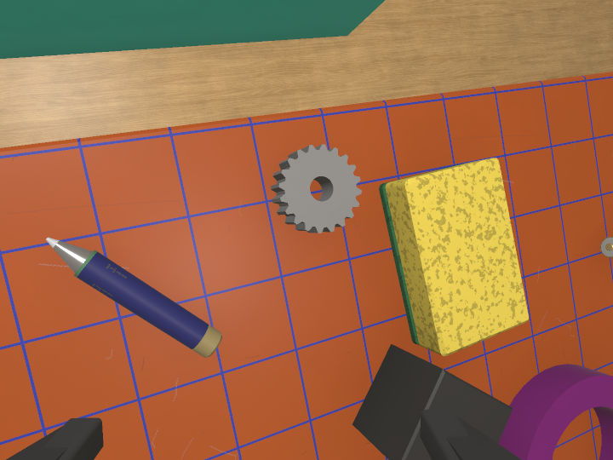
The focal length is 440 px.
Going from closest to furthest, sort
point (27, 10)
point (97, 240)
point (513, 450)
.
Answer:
point (97, 240), point (513, 450), point (27, 10)

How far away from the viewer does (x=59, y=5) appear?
0.735m

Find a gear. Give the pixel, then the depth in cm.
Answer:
(329, 181), 22.1 cm

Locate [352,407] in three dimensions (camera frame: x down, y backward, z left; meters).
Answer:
(0.097, -0.242, -0.025)

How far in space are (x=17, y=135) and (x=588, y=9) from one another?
66.97 inches

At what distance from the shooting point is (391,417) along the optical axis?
8.56 inches

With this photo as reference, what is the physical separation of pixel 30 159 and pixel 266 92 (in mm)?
948

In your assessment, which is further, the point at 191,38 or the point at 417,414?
the point at 191,38

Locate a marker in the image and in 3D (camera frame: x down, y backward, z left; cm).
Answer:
(139, 297), at (2.9, -19.1, 7.2)

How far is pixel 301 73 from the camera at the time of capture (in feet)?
3.658

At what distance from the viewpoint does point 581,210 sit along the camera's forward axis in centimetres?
29.9

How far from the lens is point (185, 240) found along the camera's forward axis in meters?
0.211

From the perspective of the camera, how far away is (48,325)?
7.53 inches

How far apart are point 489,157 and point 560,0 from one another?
4.927 feet

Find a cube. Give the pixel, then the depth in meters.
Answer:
[417, 392], 0.211 meters

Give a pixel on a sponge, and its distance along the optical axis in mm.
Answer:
(455,255), 228 mm

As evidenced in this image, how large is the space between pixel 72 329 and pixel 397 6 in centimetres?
125.5

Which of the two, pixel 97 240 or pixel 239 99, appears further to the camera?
pixel 239 99

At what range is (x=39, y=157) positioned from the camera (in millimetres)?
190

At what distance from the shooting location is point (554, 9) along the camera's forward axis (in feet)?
4.599

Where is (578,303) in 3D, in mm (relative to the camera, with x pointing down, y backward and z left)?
(50, -299, -184)
